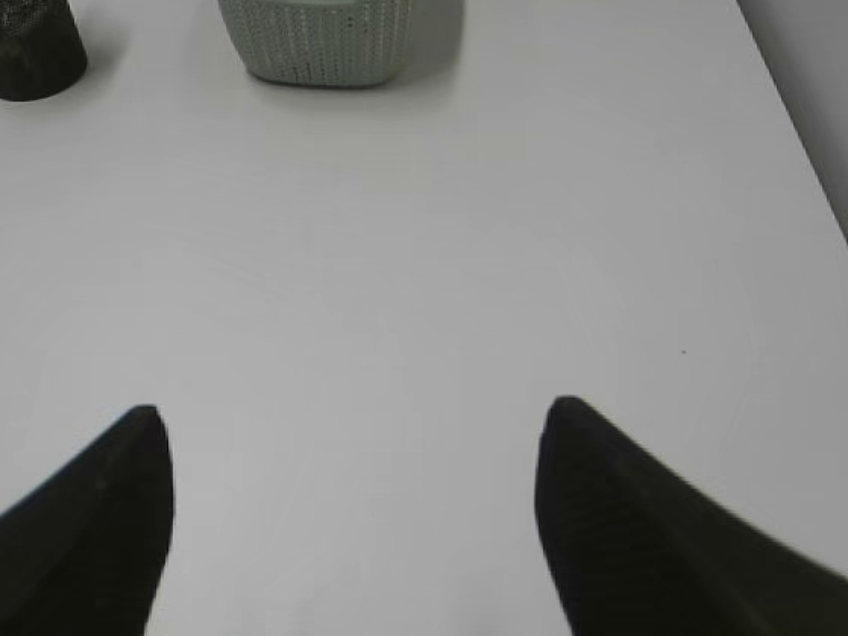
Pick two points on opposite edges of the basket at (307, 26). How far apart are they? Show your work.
Real span ≈ 12.5 cm
Opposite edges: (226, 26), (410, 26)
Span in the image = 410 - 226 = 184 px
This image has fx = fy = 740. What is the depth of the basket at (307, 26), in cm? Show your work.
Distance = focal length · real span / span in the image = 740 · 12.5 / 184 = 50.3 cm
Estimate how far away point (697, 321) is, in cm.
40.4
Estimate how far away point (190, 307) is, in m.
0.416
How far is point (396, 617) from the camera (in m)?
0.314
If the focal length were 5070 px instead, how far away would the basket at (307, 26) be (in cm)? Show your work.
Distance = focal length · real span / span in the image = 5070 · 12.5 / 184 = 344.4 cm
